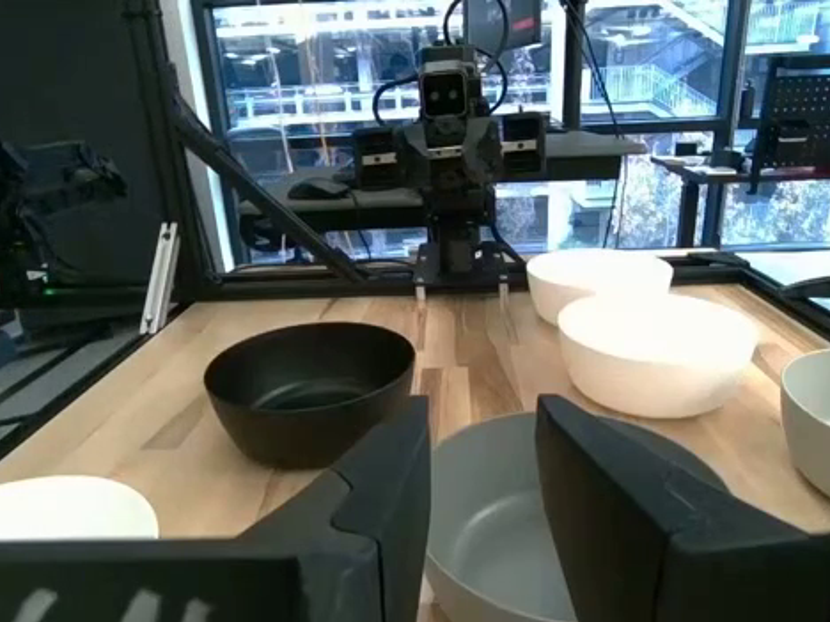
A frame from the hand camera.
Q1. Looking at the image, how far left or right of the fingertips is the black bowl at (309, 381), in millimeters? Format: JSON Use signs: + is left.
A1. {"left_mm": 125}

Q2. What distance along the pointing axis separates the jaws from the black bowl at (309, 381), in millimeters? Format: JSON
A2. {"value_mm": 368}

